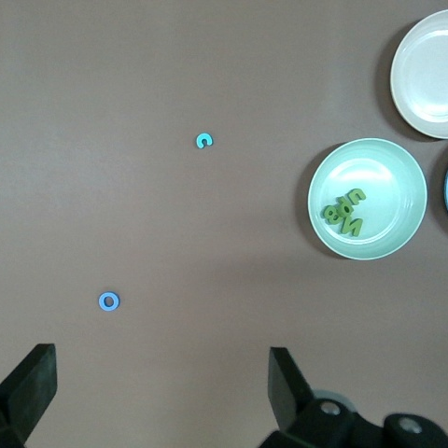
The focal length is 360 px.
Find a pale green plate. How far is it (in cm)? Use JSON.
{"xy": [374, 165], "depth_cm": 60.0}
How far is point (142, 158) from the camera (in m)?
0.59
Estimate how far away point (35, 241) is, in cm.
59.8
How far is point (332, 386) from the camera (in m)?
0.65
